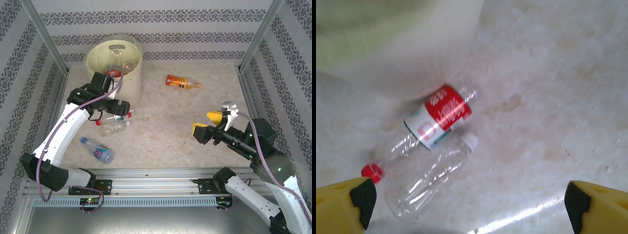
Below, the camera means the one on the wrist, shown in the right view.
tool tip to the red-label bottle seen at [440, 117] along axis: 185 millimetres
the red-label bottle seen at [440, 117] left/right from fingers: left by 44 millimetres
